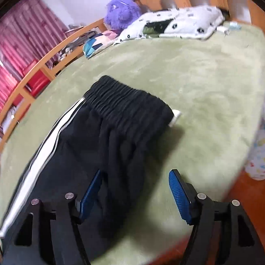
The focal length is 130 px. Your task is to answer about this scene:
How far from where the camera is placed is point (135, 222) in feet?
0.357

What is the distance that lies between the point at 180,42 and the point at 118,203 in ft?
1.492

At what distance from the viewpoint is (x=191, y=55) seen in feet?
0.788

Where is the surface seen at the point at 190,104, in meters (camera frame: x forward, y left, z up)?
(0.164, -0.082, 0.040)

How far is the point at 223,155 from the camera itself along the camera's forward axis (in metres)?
0.109

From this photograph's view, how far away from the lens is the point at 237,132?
112 mm

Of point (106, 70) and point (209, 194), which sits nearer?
point (209, 194)

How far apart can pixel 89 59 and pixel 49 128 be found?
606 millimetres

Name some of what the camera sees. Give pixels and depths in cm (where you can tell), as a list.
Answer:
- gathered elastic waistband [126,99]: 13.8 cm
- pillow [177,26]

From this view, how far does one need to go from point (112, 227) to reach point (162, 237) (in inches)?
2.10

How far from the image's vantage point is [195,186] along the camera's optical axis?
4.19 inches

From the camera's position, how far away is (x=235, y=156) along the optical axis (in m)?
0.101

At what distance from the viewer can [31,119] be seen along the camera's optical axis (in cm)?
57.6

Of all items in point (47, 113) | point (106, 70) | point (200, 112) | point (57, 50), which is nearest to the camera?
point (200, 112)

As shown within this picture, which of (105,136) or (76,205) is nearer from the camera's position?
(76,205)

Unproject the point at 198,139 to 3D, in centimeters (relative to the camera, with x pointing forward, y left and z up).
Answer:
(13.2, -7.7, -0.7)

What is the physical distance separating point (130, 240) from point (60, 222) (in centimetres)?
9.2

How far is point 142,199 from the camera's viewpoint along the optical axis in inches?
4.80
